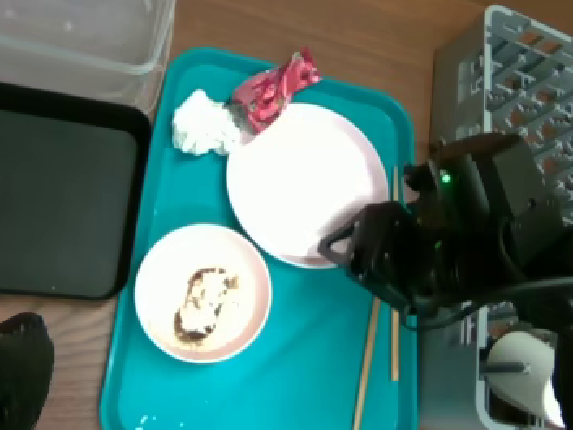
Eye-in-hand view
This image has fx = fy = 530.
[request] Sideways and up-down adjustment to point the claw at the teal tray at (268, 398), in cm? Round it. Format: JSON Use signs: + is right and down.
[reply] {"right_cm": -3, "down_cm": 35}
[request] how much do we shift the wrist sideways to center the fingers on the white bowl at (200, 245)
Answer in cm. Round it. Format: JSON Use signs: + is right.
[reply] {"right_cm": -10}
